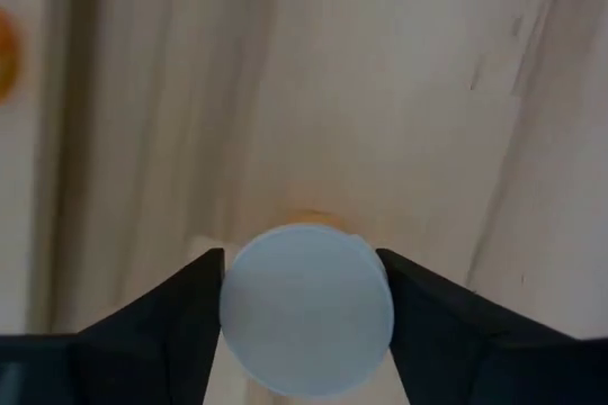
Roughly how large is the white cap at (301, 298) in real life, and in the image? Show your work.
True size ≈ 4.4 cm
Edge pixels: (259, 235), (359, 384)
Size in pixels = √((359 - 259)² + (384 - 235)²) = 179 px
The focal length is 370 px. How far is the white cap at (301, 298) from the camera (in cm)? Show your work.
Distance = focal length × true size / size in pixels = 370 × 4.4 / 179 = 9.1 cm
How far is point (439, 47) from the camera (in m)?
0.156
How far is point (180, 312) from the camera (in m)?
0.067
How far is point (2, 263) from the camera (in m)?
0.148
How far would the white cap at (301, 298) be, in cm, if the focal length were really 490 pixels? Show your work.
Distance = focal length × true size / size in pixels = 490 × 4.4 / 179 = 12.0 cm
